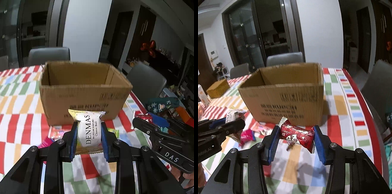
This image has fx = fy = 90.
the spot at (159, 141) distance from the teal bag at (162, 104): 627 millimetres.
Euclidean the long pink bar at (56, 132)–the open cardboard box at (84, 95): 140 millimetres.
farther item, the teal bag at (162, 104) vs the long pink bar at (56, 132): The teal bag.
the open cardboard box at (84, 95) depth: 202 millimetres.
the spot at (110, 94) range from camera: 224 millimetres.
